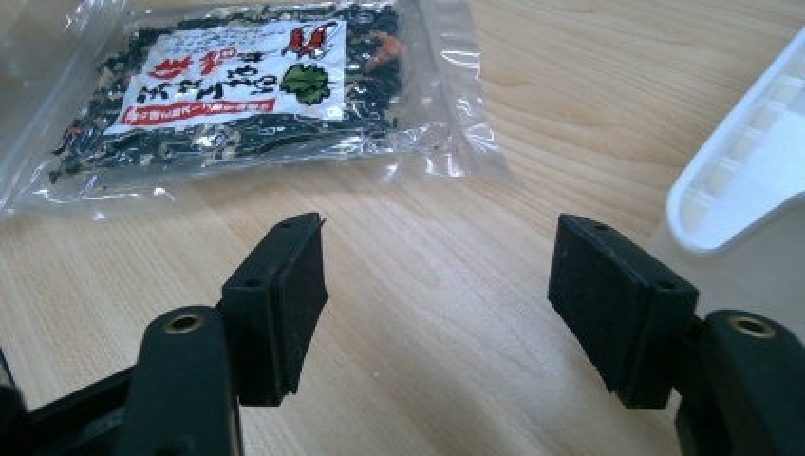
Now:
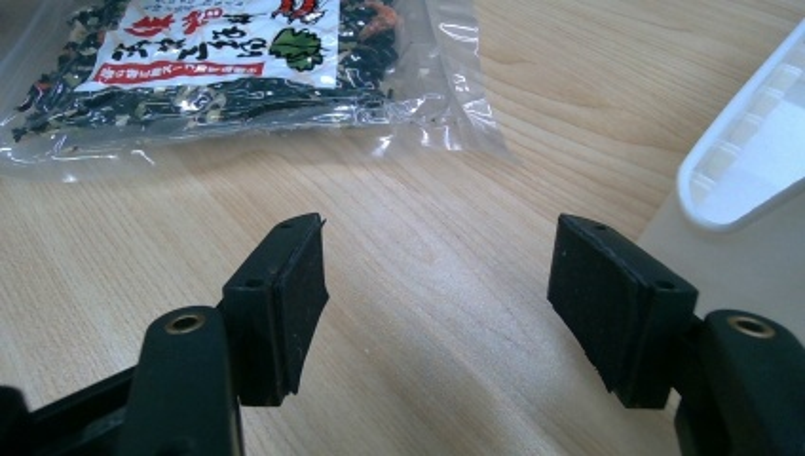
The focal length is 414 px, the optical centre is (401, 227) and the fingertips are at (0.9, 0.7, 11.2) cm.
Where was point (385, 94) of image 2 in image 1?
[390, 123]
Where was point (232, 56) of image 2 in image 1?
[245, 93]
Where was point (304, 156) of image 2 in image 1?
[315, 187]
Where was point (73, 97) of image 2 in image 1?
[102, 140]
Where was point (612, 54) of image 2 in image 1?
[612, 71]
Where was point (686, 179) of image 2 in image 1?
[676, 203]
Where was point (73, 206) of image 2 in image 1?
[103, 241]
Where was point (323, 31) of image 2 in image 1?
[330, 65]
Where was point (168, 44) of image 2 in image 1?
[186, 85]
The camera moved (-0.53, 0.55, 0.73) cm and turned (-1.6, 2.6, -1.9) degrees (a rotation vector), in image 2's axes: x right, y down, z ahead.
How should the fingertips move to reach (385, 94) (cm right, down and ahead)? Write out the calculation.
Same point in image 1: (390, 123)
Lens distortion: small
Without the rotation = (390, 123) rotated by (1.6, -2.6, 1.9) degrees = (375, 110)
Shift in y = 110 − 94 = 16 px
Pixels from centre = 110 − 227 = -117 px
Depth = (focal length × move down − pixels from centre × move ahead) / shift = (414 × 0.55 − (-117) × 0.73) / 16 = (227.7 − (-85.41)) / 16 = 313.11 / 16 = 19.6 cm
Right of the camera = (x − centre x) × depth / focal length = (385 − 401) × 19.6 / 414 = -0.8 cm
Down from the camera = (y − centre y) × depth / focal length = (94 − 227) × 19.6 / 414 = -6.3 cm
Offset = (right, down, depth) − fingertips = (-0.8, -6.3, 19.6) − (0.9, 0.7, 11.2) = (-1.7, -7.0, 8.4) cm
Would closing now pinch that exact spot? no
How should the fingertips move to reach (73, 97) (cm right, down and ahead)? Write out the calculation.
Same point in image 1: (102, 140)
Lens distortion: small
Without the rotation = (102, 140) rotated by (1.6, -2.6, 1.9) degrees = (74, 114)
Shift in y = 114 − 97 = 17 px
Pixels from centre = 114 − 227 = -113 px
Depth = (focal length × move down − pixels from centre × move ahead) / shift = (414 × 0.55 − (-113) × 0.73) / 17 = (227.7 − (-82.49)) / 17 = 310.19 / 17 = 18.2 cm
Right of the camera ≈ -14.6 cm
Down from the camera ≈ -5.8 cm
Offset = (right, down, depth) − fingertips = (-14.6, -5.8, 18.2) − (0.9, 0.7, 11.2) = (-15.5, -6.5, 7.0) cm
Would closing now pinch that exact spot? no
